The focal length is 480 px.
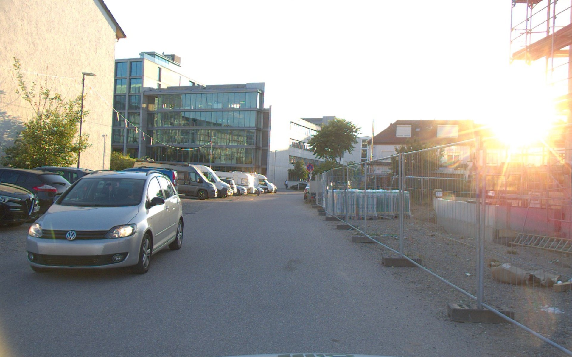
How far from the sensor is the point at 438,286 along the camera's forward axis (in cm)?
712

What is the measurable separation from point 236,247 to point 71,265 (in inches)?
161

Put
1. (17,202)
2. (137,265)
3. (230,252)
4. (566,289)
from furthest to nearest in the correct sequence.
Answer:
(17,202), (230,252), (137,265), (566,289)

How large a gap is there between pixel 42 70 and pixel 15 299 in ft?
69.7

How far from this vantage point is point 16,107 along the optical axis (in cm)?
2262

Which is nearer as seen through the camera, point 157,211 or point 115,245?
point 115,245

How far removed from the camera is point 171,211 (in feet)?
30.1

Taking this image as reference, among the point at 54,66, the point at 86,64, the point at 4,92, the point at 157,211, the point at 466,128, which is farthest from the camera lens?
the point at 466,128

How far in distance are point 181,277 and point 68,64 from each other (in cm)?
2233

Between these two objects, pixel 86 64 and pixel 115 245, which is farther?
pixel 86 64

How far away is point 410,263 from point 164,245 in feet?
14.6

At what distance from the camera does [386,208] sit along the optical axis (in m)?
20.9

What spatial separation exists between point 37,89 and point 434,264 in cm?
2180

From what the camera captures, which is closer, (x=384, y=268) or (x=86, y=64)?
(x=384, y=268)

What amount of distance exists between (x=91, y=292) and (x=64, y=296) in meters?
0.34

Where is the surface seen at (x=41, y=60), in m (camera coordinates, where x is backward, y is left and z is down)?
(-23.86, 12.37, -5.45)

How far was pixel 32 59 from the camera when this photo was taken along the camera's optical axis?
23.3 meters

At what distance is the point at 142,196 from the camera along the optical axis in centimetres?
885

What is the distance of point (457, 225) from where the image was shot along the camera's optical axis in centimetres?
1992

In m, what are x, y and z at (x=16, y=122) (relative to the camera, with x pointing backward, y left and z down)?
(-22.62, 12.90, -2.40)

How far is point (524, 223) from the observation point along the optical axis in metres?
16.1

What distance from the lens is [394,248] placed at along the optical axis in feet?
36.1

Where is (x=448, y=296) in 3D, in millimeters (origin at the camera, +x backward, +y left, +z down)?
(-6443, -2113, 1550)
